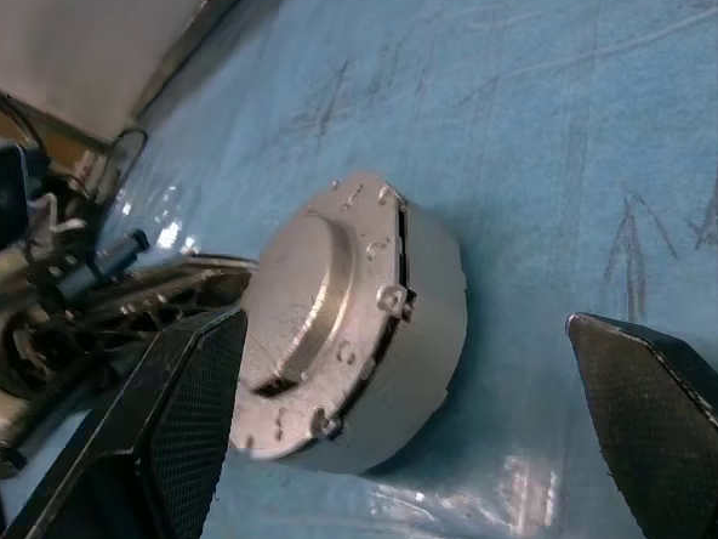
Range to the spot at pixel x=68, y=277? 16.9 centimetres
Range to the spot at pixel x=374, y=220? 13.4 centimetres
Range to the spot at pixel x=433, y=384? 12.3 centimetres
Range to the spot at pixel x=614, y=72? 14.2 centimetres
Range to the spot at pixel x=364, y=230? 13.5 centimetres
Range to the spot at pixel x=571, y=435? 11.2 centimetres
